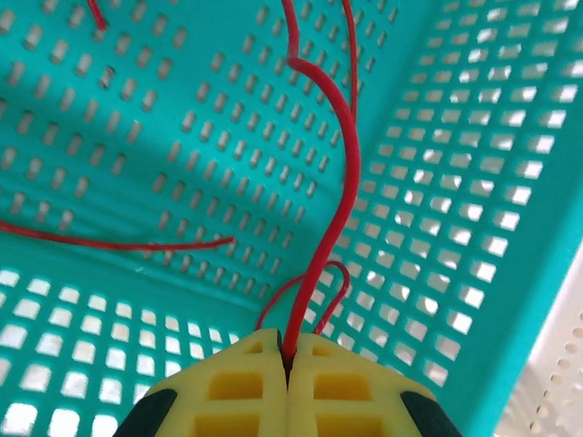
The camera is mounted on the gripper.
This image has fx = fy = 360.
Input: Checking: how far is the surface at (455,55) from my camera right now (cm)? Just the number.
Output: 17.6
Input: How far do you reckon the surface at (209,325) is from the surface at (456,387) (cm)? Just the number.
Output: 10.6
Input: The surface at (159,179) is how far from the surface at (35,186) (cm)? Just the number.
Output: 4.8
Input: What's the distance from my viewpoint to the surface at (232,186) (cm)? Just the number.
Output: 17.5
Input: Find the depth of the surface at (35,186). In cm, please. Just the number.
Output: 14.1
